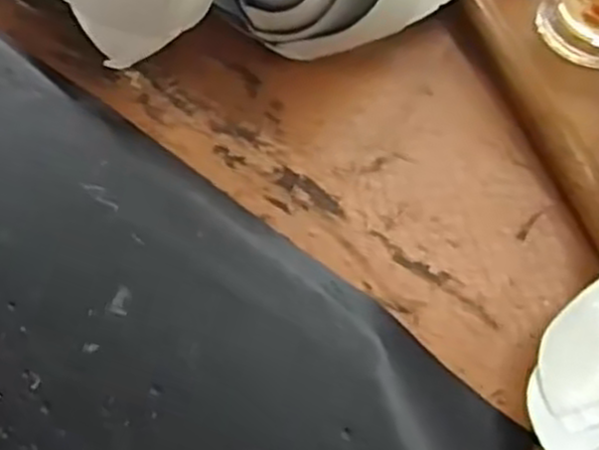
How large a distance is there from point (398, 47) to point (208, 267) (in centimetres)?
22.2

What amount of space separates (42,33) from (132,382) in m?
0.240

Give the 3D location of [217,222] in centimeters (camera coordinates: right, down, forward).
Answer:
(-4.6, -0.2, 43.1)

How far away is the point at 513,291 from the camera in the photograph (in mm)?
481

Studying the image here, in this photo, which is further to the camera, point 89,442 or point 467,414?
point 467,414

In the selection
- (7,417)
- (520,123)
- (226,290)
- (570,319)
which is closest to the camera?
(7,417)

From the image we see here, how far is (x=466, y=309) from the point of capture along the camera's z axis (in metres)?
0.468

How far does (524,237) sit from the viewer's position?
1.632 ft

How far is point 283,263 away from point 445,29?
23.1cm

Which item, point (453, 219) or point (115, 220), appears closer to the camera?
point (115, 220)

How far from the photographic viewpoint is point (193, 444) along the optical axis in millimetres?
382

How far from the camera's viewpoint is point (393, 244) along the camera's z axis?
0.474 m

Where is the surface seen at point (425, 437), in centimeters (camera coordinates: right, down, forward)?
(5.8, 10.1, 41.4)

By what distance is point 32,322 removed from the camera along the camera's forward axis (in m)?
0.387

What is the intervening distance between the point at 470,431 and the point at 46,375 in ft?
0.705

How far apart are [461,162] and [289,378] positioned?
0.186 meters

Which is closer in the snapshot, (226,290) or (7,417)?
(7,417)

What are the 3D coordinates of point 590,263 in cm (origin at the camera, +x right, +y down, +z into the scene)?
(16.2, 1.9, 48.9)

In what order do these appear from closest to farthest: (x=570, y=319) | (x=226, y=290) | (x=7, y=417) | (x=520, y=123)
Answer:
(x=7, y=417) → (x=226, y=290) → (x=570, y=319) → (x=520, y=123)

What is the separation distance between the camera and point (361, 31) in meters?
0.495

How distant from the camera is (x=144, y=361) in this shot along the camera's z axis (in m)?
0.393

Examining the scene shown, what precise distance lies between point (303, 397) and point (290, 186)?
129mm

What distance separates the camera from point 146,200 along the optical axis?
0.426 m
